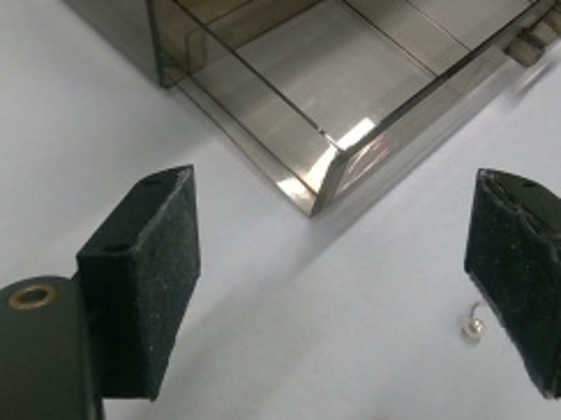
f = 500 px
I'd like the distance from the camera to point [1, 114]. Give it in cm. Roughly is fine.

16

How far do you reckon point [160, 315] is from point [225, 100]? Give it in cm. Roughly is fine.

10

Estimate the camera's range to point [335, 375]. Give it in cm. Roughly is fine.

13

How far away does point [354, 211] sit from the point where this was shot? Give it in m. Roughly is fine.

0.15

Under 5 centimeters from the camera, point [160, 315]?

no

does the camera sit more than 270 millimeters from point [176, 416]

no

